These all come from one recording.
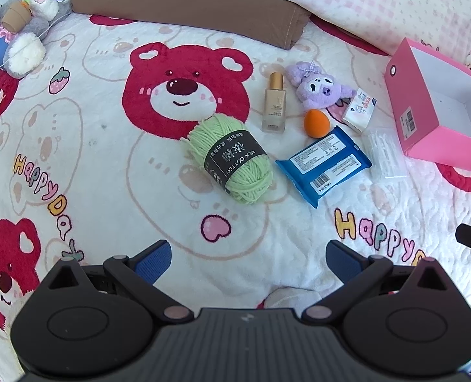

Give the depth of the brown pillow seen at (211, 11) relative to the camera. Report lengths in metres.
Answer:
0.386 m or so.
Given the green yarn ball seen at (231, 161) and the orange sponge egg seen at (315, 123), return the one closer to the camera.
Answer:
The green yarn ball, by the look of it.
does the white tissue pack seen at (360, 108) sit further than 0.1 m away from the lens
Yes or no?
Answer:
Yes.
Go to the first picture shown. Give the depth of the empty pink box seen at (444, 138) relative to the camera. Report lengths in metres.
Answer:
The camera is 0.264 m from the empty pink box seen at (444, 138).
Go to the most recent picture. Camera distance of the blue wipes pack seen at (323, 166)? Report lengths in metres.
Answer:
Somewhere near 0.324 m.
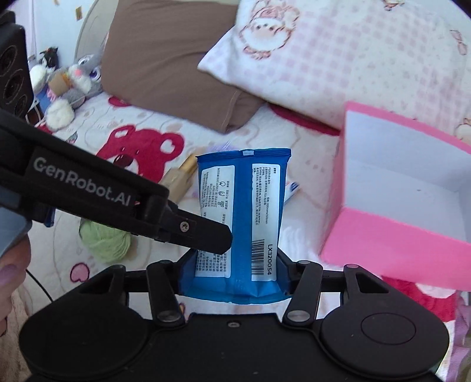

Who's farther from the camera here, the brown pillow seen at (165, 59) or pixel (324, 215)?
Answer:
It would be the brown pillow seen at (165, 59).
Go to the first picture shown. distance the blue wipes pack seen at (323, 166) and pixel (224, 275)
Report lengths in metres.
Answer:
Best guess: 0.199 m.
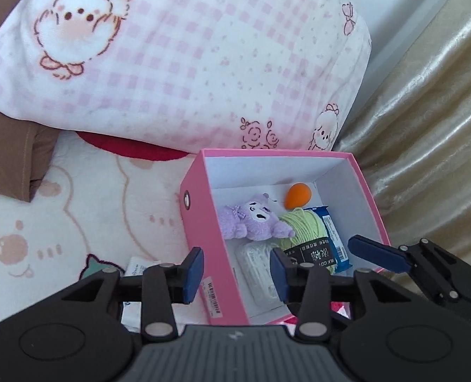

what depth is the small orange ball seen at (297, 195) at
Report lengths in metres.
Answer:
0.439 m.
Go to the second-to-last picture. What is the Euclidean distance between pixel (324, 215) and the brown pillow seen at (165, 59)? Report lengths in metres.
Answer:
They're about 0.512 m apart.
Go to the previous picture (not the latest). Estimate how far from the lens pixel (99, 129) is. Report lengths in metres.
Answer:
0.523 m.
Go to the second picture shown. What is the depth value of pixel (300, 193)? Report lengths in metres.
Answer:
0.316 m.
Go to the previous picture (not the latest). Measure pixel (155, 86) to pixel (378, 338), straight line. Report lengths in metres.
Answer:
Just about 0.603 m.
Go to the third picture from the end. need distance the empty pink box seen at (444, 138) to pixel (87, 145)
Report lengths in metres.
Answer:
It's about 0.576 m.
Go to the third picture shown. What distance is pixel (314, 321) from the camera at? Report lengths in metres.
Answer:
0.064 m, roughly.
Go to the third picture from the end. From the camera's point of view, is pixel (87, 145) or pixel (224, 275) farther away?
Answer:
Pixel (87, 145), I'd say.
